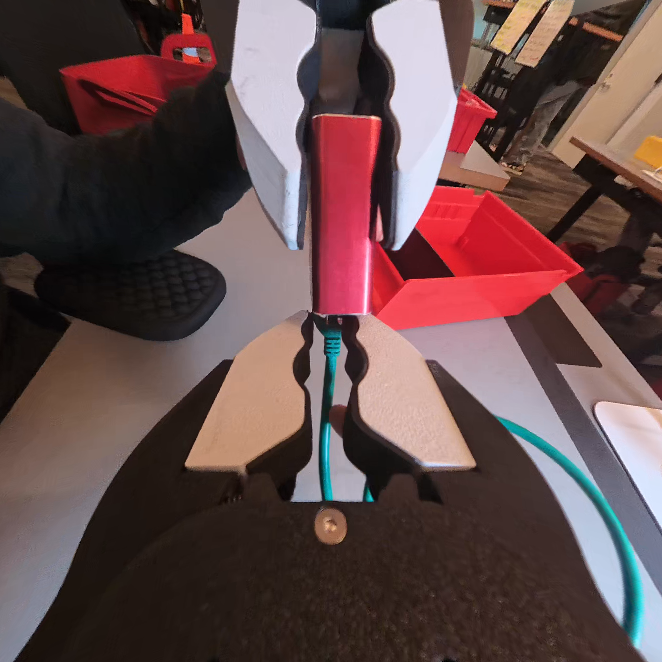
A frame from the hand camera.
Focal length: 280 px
Comparing point x=604, y=132 with point x=159, y=15, the object at greater depth is point x=604, y=132.
Subtracting the depth of point x=87, y=99 from that of point x=575, y=66 gives 180.3 cm.
Between point x=448, y=276 and point x=409, y=392, the object deeper in the scene is point x=448, y=276.
